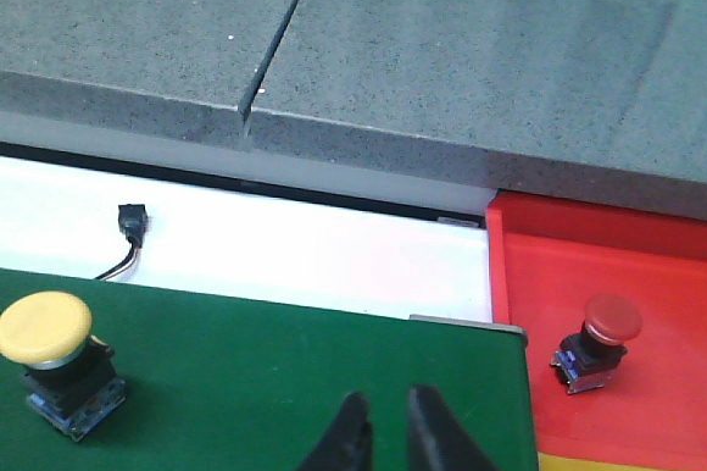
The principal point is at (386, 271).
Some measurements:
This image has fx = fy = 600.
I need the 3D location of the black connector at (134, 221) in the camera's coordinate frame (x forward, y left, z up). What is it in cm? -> (48.7, 20.3, 4.0)
